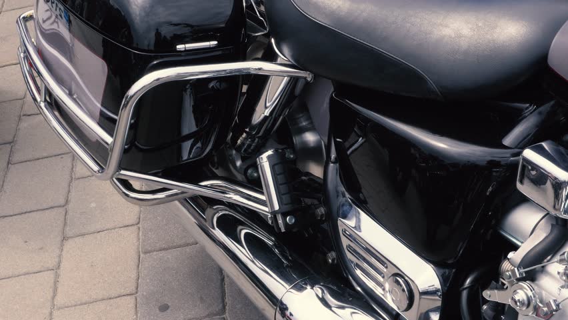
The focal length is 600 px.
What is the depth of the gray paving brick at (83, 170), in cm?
206.5
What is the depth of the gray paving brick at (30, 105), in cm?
237.5
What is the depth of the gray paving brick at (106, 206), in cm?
191.4
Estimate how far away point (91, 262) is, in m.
1.722
